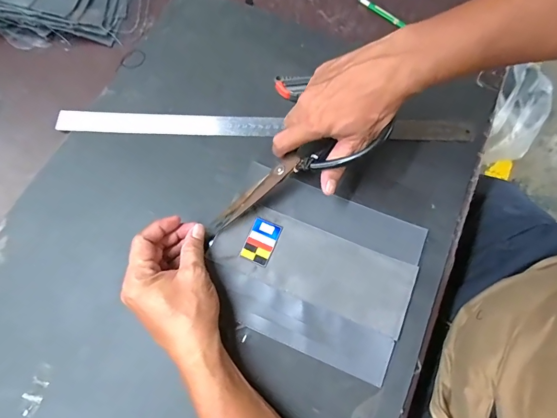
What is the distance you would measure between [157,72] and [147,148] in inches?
4.78

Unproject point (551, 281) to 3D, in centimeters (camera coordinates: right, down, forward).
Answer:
(29.0, 7.7, 37.4)

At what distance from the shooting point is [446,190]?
424mm

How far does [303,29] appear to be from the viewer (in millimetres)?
506

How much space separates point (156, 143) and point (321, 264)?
0.256 m

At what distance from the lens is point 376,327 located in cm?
36.6

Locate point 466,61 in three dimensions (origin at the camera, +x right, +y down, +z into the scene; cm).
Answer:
(15.7, -12.4, 29.4)

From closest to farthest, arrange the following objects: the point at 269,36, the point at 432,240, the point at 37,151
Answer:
1. the point at 432,240
2. the point at 37,151
3. the point at 269,36

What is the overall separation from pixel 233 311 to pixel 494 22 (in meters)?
0.350

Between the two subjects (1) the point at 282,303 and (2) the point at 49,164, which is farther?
(2) the point at 49,164

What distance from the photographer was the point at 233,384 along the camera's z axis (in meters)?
0.303

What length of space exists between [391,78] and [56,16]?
457 millimetres

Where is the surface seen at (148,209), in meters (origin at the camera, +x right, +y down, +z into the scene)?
(-0.158, 0.000, 0.427)

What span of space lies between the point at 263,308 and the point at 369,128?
0.699 ft

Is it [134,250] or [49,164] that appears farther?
[49,164]

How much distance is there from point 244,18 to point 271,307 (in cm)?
41.0

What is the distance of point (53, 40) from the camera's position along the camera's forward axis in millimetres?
504

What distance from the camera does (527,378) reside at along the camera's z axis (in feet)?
0.964

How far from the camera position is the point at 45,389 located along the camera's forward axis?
0.351 metres

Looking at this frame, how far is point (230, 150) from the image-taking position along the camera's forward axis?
0.438 metres

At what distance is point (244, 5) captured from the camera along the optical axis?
1.703ft

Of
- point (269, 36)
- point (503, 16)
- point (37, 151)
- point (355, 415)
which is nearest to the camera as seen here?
point (503, 16)

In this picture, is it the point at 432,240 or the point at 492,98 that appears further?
the point at 492,98
